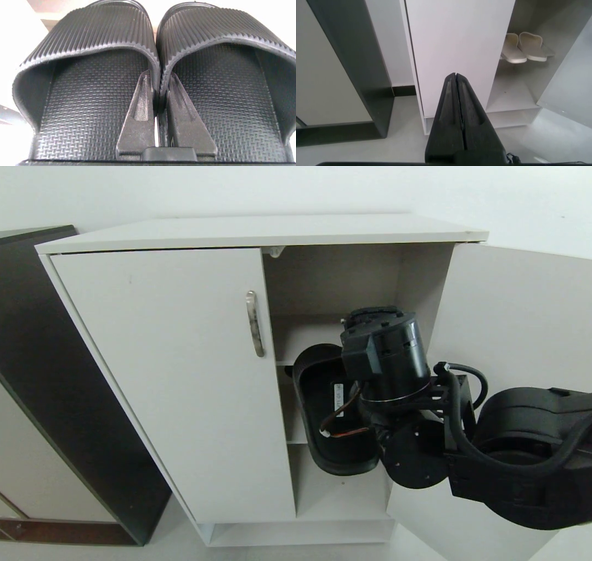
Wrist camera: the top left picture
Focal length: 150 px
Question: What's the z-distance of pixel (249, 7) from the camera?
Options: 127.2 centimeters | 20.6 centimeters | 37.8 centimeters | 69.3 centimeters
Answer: 37.8 centimeters

